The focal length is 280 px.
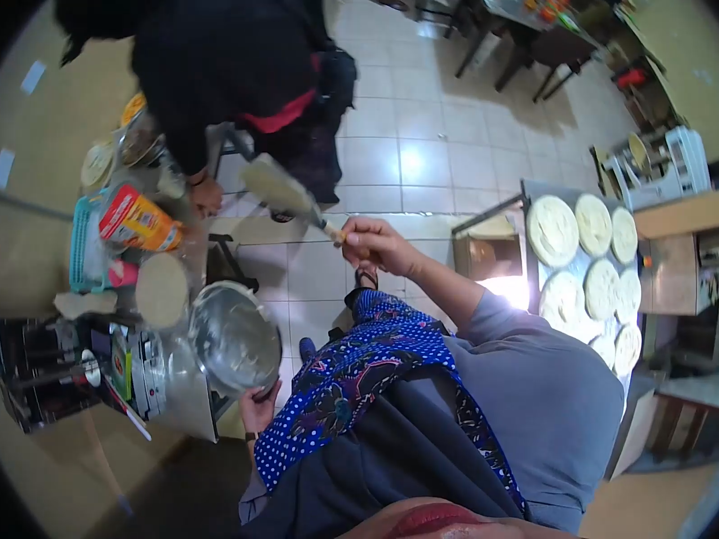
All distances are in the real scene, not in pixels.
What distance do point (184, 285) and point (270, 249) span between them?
82.5cm

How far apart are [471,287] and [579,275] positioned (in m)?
0.567

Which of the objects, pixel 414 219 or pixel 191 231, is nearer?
pixel 191 231

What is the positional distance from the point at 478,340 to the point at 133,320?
0.859 m

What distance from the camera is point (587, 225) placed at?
0.638 m

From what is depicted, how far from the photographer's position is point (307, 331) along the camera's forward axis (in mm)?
1387

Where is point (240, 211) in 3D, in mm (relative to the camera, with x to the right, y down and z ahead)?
(-661, -317, 1410)

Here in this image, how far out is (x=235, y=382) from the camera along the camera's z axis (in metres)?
0.578

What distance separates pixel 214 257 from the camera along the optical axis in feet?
4.558

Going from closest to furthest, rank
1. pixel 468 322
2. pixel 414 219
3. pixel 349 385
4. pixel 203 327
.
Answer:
pixel 349 385, pixel 468 322, pixel 203 327, pixel 414 219

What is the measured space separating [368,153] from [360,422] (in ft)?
4.937

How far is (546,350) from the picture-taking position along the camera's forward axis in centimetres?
18.6

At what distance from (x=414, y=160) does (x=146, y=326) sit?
151.5 cm

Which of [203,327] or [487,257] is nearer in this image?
[203,327]

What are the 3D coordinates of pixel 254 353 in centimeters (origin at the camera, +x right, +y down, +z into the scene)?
(-25.6, 20.3, 61.7)

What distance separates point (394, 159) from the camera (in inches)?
58.13

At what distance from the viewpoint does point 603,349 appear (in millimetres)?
639

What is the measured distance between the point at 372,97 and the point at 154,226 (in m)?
1.561

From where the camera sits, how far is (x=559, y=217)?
0.627m

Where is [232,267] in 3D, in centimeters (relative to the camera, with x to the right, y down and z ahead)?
(-66.0, -1.1, 133.0)

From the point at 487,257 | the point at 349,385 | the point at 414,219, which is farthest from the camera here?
the point at 414,219

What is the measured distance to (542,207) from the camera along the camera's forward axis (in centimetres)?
63.0
